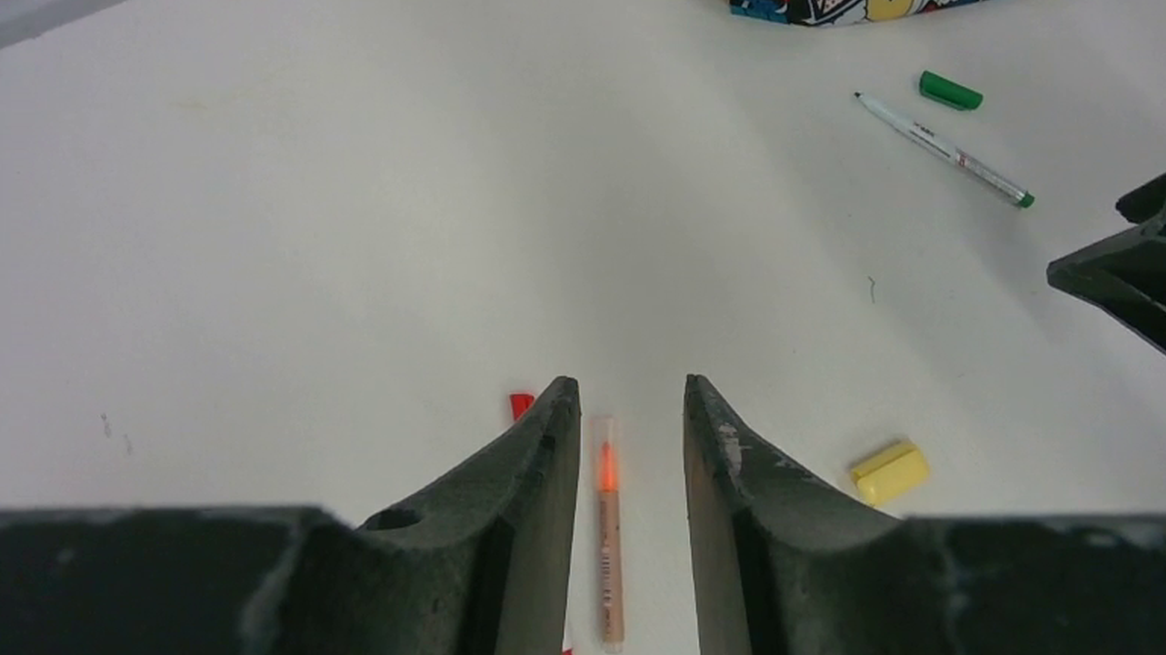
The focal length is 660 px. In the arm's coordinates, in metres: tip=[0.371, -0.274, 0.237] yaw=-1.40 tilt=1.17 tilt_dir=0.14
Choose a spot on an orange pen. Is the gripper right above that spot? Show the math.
Orange pen: pixel (608, 535)
Where the gripper would land: (606, 452)
Error right in the picture ≈ 0.002 m
Error up in the picture ≈ -0.044 m
Picture right, in the arm's axes = (cos(yaw), sin(yaw)) = (cos(-1.40), sin(-1.40)) = (0.170, -0.985)
Picture up, in the arm's axes = (-sin(yaw), cos(yaw)) = (0.985, 0.170)
Move = error right × picture right + error up × picture up = 0.002 × (0.170, -0.985) + (-0.044) × (0.985, 0.170) = (-0.043, -0.009) m
New position = tip + move = (0.371, -0.274) + (-0.043, -0.009) = (0.328, -0.283) m
Length of the move = √((-0.043)² + (-0.009)²) = 0.044 m
Lined up (within 0.02 m)? 0.044 ≥ 0.02, so no
